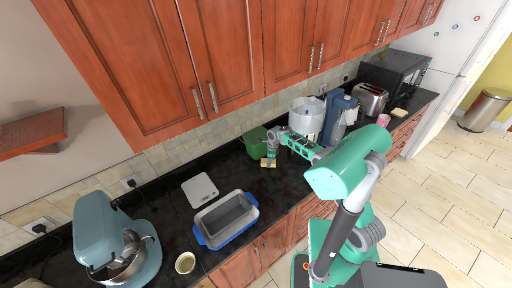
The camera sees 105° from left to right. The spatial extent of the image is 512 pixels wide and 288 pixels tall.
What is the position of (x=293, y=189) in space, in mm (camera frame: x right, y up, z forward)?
(225, -273, 1195)

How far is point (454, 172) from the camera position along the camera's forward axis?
2.283 meters

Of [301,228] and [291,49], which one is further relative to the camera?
[301,228]

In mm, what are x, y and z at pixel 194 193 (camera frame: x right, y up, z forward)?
(-370, -298, 1198)

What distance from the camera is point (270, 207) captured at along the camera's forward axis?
1.118 meters

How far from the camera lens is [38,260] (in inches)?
38.95

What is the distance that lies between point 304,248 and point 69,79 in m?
1.949

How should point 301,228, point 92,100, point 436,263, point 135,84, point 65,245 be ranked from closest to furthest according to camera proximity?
point 135,84
point 92,100
point 65,245
point 301,228
point 436,263

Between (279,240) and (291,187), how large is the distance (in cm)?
43.3

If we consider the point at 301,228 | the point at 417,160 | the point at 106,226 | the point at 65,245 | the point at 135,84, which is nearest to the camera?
the point at 135,84

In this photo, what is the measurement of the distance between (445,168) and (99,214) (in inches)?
126.91

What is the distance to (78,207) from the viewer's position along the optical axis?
792mm

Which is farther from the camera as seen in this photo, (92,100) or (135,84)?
(92,100)

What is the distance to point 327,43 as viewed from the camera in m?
1.023

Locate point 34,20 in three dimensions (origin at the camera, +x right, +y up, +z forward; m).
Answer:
(-0.709, 0.395, 0.638)

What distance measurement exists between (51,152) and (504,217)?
3.402 metres

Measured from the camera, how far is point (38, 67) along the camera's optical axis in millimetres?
697

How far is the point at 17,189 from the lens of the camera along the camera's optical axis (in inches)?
33.29

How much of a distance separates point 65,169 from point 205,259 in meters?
0.766

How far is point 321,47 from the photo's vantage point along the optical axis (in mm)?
962

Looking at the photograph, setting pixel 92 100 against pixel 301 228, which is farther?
pixel 301 228

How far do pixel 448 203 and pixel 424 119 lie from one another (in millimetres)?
881

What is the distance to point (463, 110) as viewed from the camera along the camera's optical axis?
9.642 ft
